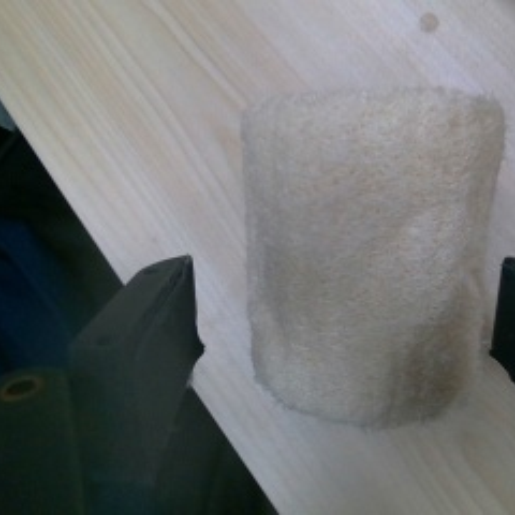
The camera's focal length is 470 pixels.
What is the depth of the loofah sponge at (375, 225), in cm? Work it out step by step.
Real span ≈ 7.3 cm
Edges: (371, 90), (383, 426)
Span in pixels = √((383 - 371)² + (426 - 90)²) = 336 px
Distance from the camera = focal length · real span / span in pixels = 470 · 7.3 / 336 = 10.2 cm
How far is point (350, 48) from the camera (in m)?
0.16
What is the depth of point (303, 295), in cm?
10.4
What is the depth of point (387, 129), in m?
0.09
